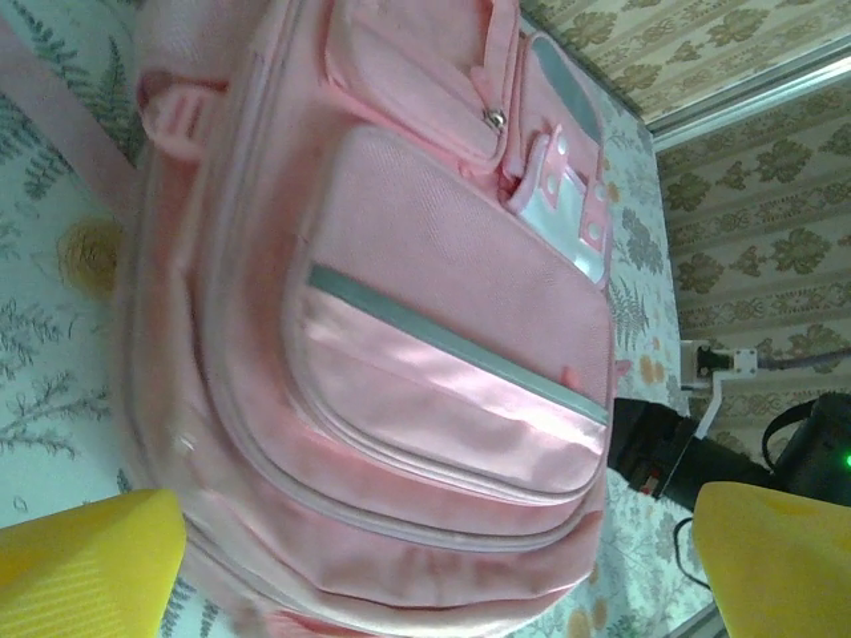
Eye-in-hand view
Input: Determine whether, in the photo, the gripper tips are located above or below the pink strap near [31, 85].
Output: below
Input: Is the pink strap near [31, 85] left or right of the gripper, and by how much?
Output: 18.8 cm to the left
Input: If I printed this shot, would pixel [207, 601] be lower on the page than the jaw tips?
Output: yes
